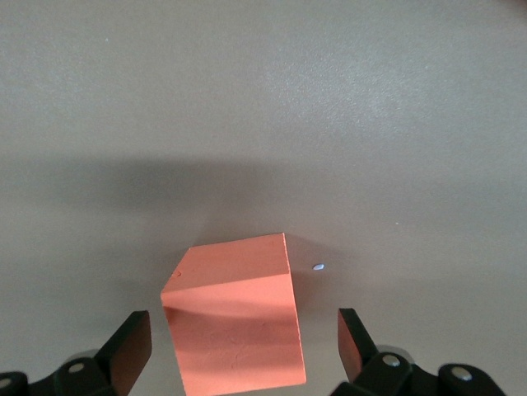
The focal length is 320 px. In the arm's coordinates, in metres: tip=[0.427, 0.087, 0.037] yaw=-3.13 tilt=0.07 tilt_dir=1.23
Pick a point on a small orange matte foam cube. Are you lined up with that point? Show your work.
Small orange matte foam cube: at (227, 297)
Spot straight below the gripper: (244, 315)
Error right in the picture ≈ -0.006 m
Error up in the picture ≈ 0.018 m
Picture right, in the arm's axes = (cos(yaw), sin(yaw)) = (cos(-3.13), sin(-3.13)) = (-1.000, -0.012)
Picture up, in the arm's axes = (-sin(yaw), cos(yaw)) = (0.012, -1.000)
Move = error right × picture right + error up × picture up = -0.006 × (-1.000, -0.012) + 0.018 × (0.012, -1.000) = (0.006, -0.018) m
Target = tip + move = (0.427, 0.087) + (0.006, -0.018) = (0.433, 0.069) m
Length of the move = √(0.006² + (-0.018)²) = 0.019 m
Lined up (within 0.02 m)? 0.019 < 0.02, so yes
